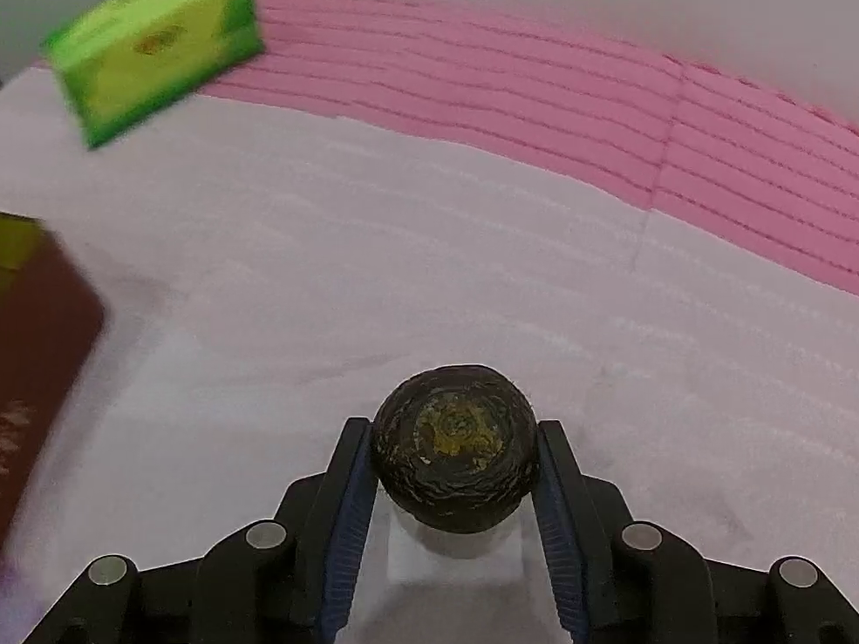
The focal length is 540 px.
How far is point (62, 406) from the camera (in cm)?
16.2
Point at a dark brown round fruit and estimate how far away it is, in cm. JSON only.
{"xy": [455, 434], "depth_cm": 10.9}
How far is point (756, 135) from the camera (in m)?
0.243
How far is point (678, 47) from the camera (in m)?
0.281
